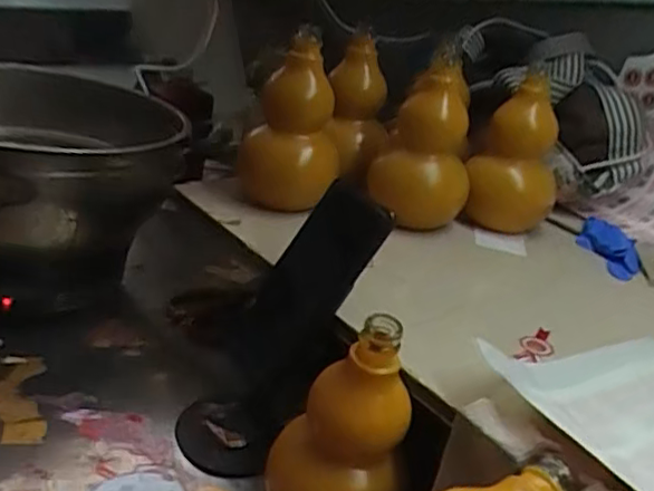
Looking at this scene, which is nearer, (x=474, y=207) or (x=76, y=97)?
(x=474, y=207)

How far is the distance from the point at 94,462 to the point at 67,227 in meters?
0.20

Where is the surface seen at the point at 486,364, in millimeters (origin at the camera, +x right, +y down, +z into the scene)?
(108, 81, 469)

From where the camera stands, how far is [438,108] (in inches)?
25.67

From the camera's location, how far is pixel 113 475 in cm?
50.4

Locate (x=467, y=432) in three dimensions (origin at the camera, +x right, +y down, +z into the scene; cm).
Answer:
(8.2, 10.9, 40.1)

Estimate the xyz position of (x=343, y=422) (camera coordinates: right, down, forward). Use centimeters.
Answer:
(1.0, 11.4, 44.4)

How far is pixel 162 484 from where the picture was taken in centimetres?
50.6

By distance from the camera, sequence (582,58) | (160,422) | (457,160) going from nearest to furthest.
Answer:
(160,422) < (457,160) < (582,58)

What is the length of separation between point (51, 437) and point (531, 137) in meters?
0.52

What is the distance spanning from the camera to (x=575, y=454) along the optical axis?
382 millimetres

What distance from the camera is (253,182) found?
734 millimetres

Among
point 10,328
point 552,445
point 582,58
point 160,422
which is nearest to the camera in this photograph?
point 552,445

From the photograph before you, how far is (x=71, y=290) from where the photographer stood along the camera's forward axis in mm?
689

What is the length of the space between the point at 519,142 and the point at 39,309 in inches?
20.06

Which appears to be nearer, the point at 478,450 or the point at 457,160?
the point at 478,450

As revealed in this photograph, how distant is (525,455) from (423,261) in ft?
0.96

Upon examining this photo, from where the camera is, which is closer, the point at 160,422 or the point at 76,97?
the point at 160,422

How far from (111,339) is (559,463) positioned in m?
0.44

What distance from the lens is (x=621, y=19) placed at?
890mm

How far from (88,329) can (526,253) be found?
44.4cm

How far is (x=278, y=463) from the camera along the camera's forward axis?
0.49 meters

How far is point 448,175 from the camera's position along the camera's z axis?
0.70 meters
